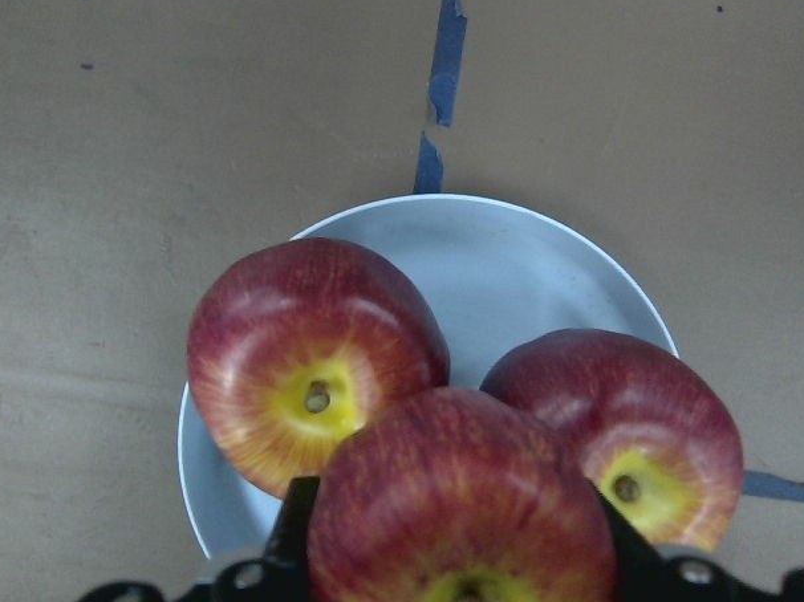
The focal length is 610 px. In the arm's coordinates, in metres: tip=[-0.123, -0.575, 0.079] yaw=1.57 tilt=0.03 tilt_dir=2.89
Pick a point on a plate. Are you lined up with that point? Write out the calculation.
Plate: pixel (506, 276)
Spot straight below the gripper: (426, 421)
Offset right in the image ≈ 0.029 m
Offset up in the image ≈ 0.057 m
Image right, in the arm's axes = (cos(yaw), sin(yaw)) = (cos(1.57), sin(1.57)) = (0.001, 1.000)
Image up, in the arm's axes = (-sin(yaw), cos(yaw)) = (-1.000, 0.001)
Move = offset right × image right + offset up × image up = 0.029 × (0.001, 1.000) + 0.057 × (-1.000, 0.001) = (-0.057, 0.029) m
Goal = tip + move = (-0.123, -0.575) + (-0.057, 0.029) = (-0.180, -0.546) m
Length of the move = √((-0.057)² + 0.029²) = 0.064 m
Lined up (within 0.02 m)? 0.064 ≥ 0.02, so no
